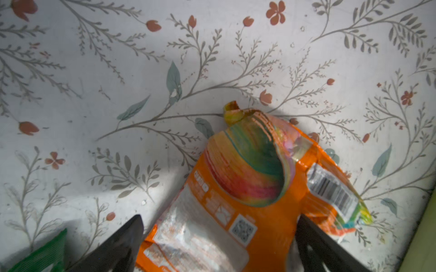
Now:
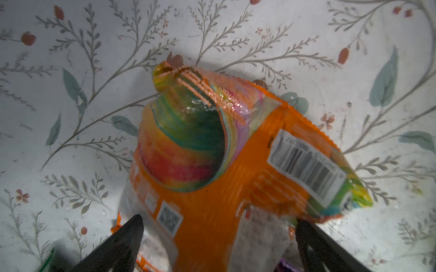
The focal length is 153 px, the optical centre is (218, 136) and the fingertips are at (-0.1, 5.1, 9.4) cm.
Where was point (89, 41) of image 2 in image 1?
[207, 53]
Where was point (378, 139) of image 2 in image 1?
[370, 197]
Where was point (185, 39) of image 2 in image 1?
[279, 86]
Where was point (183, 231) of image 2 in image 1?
[256, 240]
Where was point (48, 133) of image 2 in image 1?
[125, 109]
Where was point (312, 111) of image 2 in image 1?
[340, 166]
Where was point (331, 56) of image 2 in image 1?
[360, 135]
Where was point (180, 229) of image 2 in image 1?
[254, 238]
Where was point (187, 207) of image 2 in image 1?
[261, 219]
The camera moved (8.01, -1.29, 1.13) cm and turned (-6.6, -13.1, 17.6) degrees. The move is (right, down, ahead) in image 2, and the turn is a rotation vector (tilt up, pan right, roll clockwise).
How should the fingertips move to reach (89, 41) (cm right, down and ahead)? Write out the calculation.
Same point in image 1: (207, 53)
Lens distortion: small
Without the rotation = (207, 53) rotated by (6.6, 13.1, -17.6) degrees = (213, 32)
Shift in x = 213 − 89 = 124 px
Pixels from centre = 213 − 218 = -5 px
Depth = (focal length × move right − pixels from centre × move ahead) ÷ shift = (153 × 8.01 − (-5) × 1.13) ÷ 124 = (1225.53 − (-5.65)) ÷ 124 = 1231.18 ÷ 124 = 9.9 cm
Right of the camera ≈ -8.3 cm
Down from the camera ≈ -5.7 cm
Offset = (right, down, depth) − fingertips = (-8.3, -5.7, 9.9) − (-0.1, 5.1, 9.4) = (-8.2, -10.8, 0.5) cm
Between the fingers? no
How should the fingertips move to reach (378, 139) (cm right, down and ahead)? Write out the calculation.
Same point in image 1: (370, 197)
Lens distortion: small
Without the rotation = (370, 197) rotated by (6.6, 13.1, -17.6) degrees = (470, 125)
Shift in x = 470 − 378 = 92 px
Pixels from centre = 470 − 218 = 252 px
Depth = (focal length × move right − pixels from centre × move ahead) ÷ shift = (153 × 8.01 − 252 × 1.13) ÷ 92 = (1225.53 − 284.76) ÷ 92 = 940.77 ÷ 92 = 10.2 cm
Right of the camera = (x − centre x) × depth ÷ focal length = (378 − 218) × 10.2 ÷ 153 = 10.7 cm
Down from the camera = (y − centre y) × depth ÷ focal length = (139 − 136) × 10.2 ÷ 153 = 0.2 cm
Offset = (right, down, depth) − fingertips = (10.7, 0.2, 10.2) − (-0.1, 5.1, 9.4) = (10.8, -4.9, 0.8) cm
Between the fingers? no
